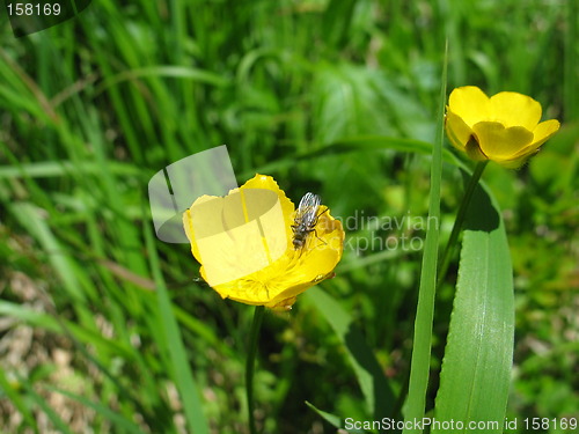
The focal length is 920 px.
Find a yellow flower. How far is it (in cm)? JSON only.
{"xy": [259, 244], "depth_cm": 15.1}
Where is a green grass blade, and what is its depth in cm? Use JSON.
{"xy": [357, 354], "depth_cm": 15.9}
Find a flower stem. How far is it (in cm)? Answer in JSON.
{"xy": [460, 220], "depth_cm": 13.8}
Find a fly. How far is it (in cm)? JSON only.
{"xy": [305, 219], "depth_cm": 13.9}
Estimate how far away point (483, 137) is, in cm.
13.8
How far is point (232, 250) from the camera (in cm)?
14.7
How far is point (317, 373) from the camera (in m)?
0.226
